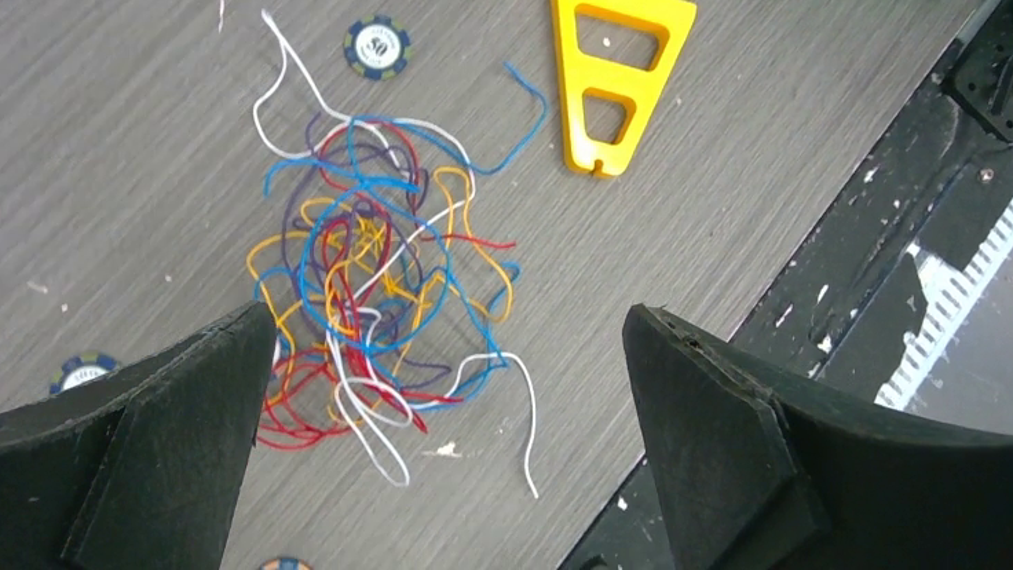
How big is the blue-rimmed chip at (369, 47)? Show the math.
True size: about 4.0 cm
Opposite edges: (344, 47), (410, 47)
Size in the image = 410 - 344 = 66 px
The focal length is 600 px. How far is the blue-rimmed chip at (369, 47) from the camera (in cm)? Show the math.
Distance = focal length * true size / size in the image = 600 * 4.0 / 66 = 36.4 cm
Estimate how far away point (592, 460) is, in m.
0.368
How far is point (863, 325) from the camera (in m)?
0.403
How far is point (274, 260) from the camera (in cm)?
34.6
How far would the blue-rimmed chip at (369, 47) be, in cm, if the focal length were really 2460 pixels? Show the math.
Distance = focal length * true size / size in the image = 2460 * 4.0 / 66 = 149.1 cm
